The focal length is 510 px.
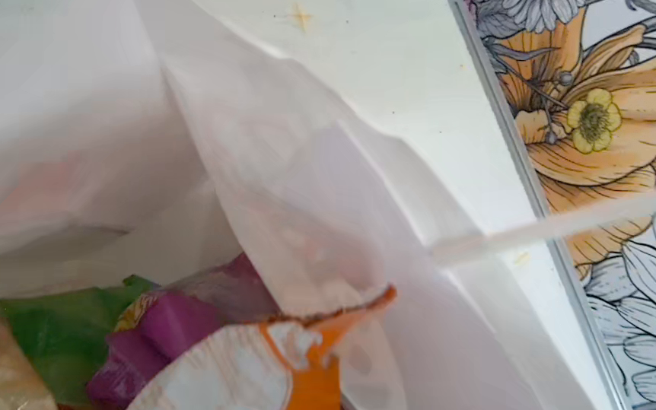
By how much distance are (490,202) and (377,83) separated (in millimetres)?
159

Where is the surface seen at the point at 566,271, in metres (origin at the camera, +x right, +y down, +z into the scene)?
(0.250, 0.067, 0.559)

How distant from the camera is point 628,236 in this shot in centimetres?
57.7

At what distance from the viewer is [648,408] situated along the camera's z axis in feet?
1.928

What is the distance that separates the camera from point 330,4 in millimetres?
510

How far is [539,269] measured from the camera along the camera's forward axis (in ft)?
1.739

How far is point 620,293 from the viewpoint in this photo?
1.944 ft

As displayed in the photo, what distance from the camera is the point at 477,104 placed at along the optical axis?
1.855 feet

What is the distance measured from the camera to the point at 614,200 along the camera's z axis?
57.8cm

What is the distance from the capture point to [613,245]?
59.0 centimetres

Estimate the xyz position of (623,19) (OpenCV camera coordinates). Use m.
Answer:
(0.293, -0.171, 0.546)

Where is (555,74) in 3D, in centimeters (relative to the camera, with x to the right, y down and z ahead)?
(25.6, -13.7, 61.2)

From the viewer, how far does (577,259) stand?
2.059 feet
